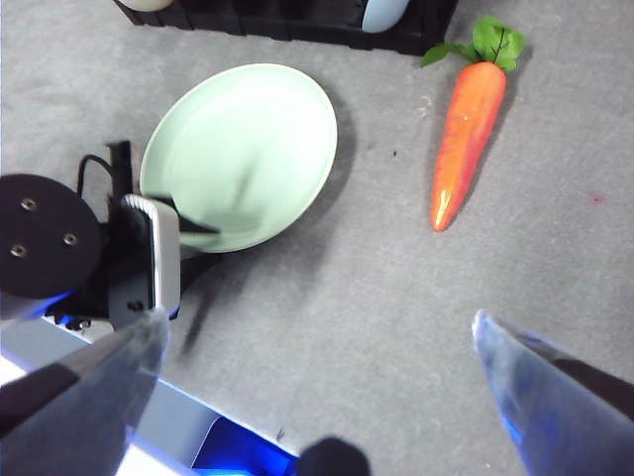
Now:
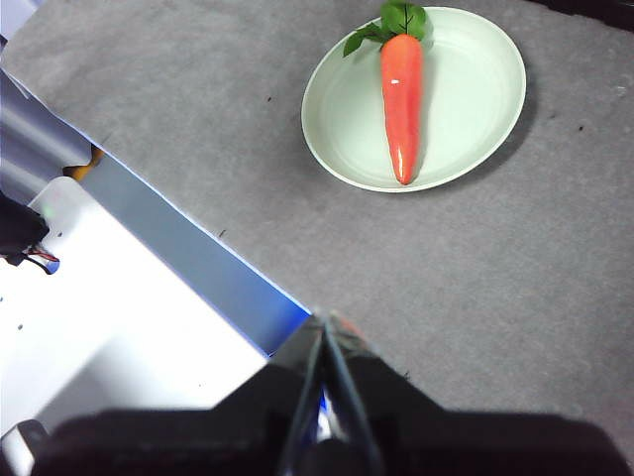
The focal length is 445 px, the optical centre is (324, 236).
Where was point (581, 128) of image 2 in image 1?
[394, 153]
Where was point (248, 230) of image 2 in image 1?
hidden
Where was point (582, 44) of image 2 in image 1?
[384, 75]
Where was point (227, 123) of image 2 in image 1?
hidden
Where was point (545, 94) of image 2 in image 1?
[360, 128]
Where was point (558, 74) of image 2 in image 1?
[368, 107]
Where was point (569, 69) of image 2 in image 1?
[376, 101]
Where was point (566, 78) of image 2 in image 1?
[375, 110]
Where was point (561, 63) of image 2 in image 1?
[369, 97]
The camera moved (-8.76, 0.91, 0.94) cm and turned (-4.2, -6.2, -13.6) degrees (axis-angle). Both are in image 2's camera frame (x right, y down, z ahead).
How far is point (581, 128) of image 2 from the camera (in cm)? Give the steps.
Match in image 1: (394, 153)
Lens distortion: small
With the camera's turn undone = (394, 153) rotated by (4.2, 6.2, 13.6) degrees = (468, 142)
Shift in x = 468 - 581 = -113 px
Pixels from centre = 468 - 324 = 144 px
Depth = (focal length · move right - pixels from centre · move ahead) / shift = (445 · (-8.76) - 144 · 0.94) / (-113) = (-3898.2 - 135.36) / (-113) = -4033.56 / (-113) = 35.7 cm
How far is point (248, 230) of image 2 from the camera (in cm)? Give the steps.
Match in image 1: hidden, so can't triangulate
Depth ≈ 42.6 cm
